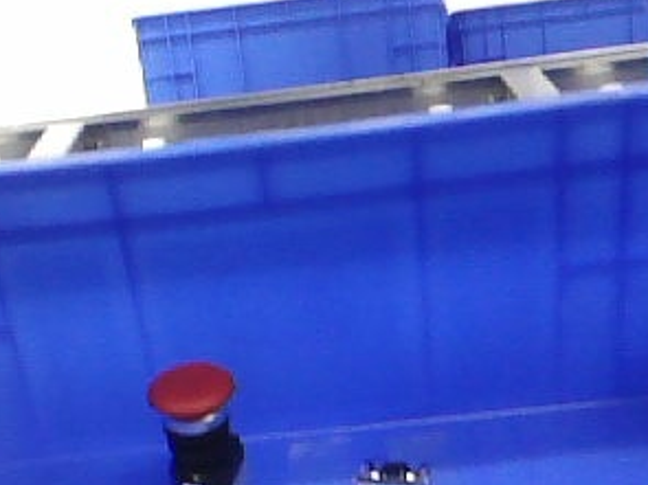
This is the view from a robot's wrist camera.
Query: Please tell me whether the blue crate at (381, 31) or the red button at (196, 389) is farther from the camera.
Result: blue crate
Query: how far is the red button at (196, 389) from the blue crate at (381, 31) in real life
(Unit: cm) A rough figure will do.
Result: 102
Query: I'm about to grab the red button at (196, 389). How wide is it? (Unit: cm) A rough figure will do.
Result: 4
